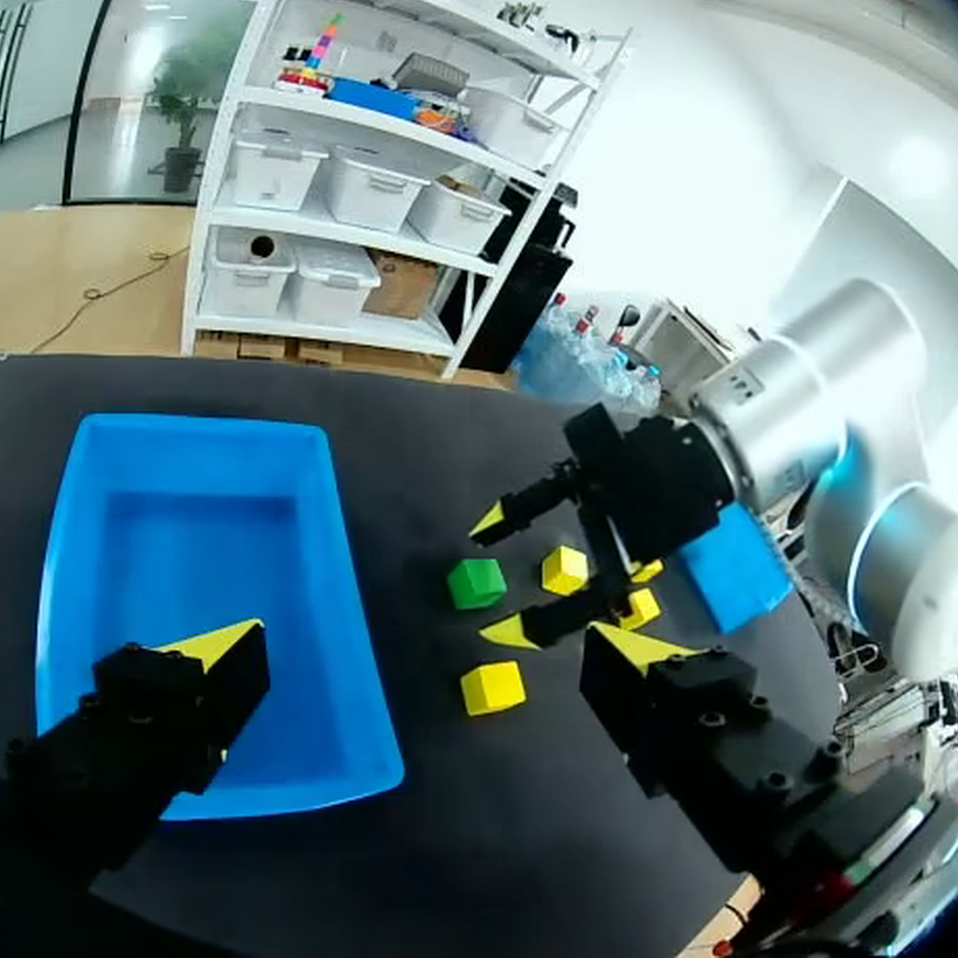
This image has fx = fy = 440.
Give your best guess for how wide the green cube at pixel (474,582) is. Give it in cm. Answer: 4.1
distance camera the yellow cube at pixel (493,688)
Give it in cm. Answer: 25.7
How far is the green cube at pixel (474,582) from where the picture was taken? Give it in cm. Answer: 31.3
